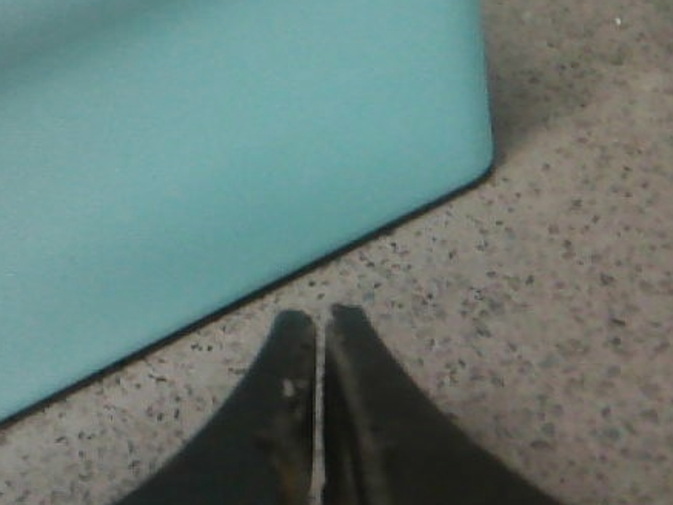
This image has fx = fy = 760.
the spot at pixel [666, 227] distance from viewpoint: 18.8cm.
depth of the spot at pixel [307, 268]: 21.1cm.
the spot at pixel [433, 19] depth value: 17.7cm.
